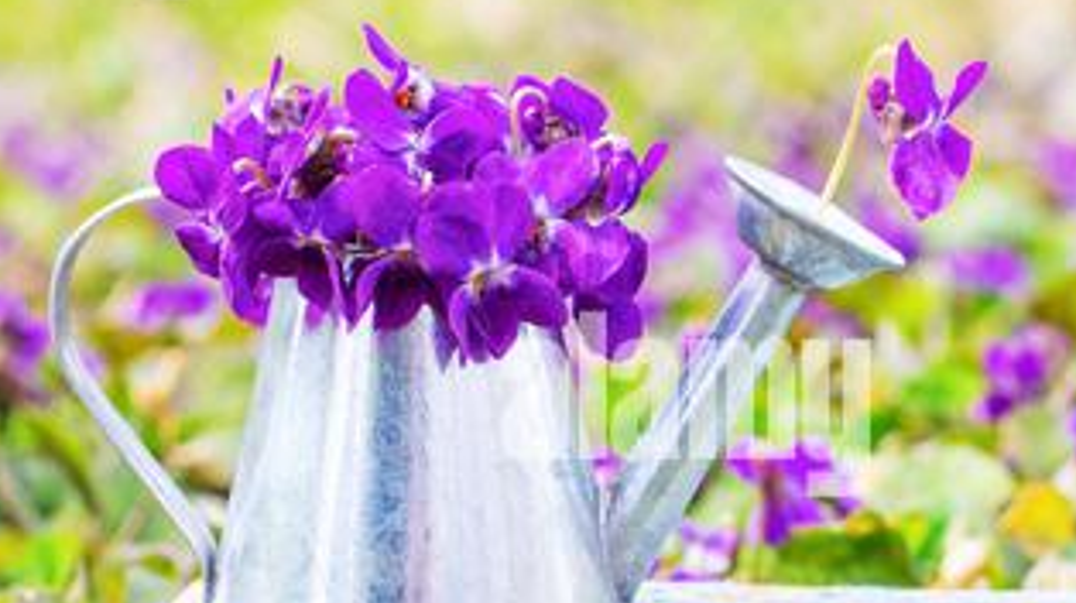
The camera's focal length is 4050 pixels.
- Please report the distance between the lens and the metal watering can. Report lengths in cm. A rough figure will do. Use a full sentence.
- Seen from the camera, the metal watering can lies at a depth of 59 centimeters.
- Tell me how far it is between the green leaf at (x=841, y=556) and the metal watering can at (x=460, y=467). Report lengths in cm. A rough figure will do. Use a full sentence.
- The green leaf at (x=841, y=556) and the metal watering can at (x=460, y=467) are 14 centimeters apart.
- What's the 3D distance the watering can handle at (x=104, y=402) to the watering can spout at (x=735, y=354)? Report lengths in cm. A rough figure will do. Use a full sentence.
- A straight line from the watering can handle at (x=104, y=402) to the watering can spout at (x=735, y=354) would be 10 centimeters long.
- If you measured straight from the spot at pixel (x=395, y=104) to the spot at pixel (x=885, y=484) with a ruler, what would you get? Report lengths in cm. A rough figure will do. Use a full sentence.
- Between the spot at pixel (x=395, y=104) and the spot at pixel (x=885, y=484), the distance is 24 centimeters.
- Guess how far the watering can spout is from the lens. Report lengths in cm. A rough figure will do. Use a full sentence.
- The watering can spout appears at a camera distance of 60 centimeters.
